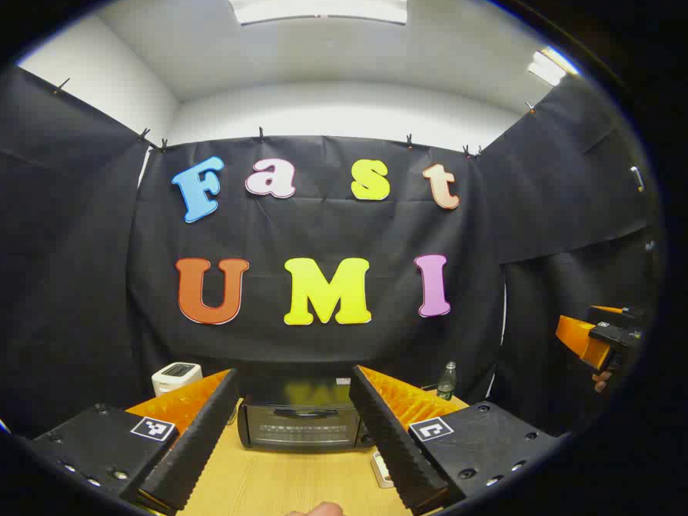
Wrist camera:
[INFO] point column 207, row 104 z distance from camera: 1375 mm
[INFO] estimated depth of point column 177, row 209: 867 mm
[INFO] 3D dist point column 177, row 209 to point column 262, row 307: 618 mm
[INFO] spatial distance point column 207, row 104 to point column 193, row 191: 1244 mm
[INFO] point column 262, row 307 camera depth: 827 mm
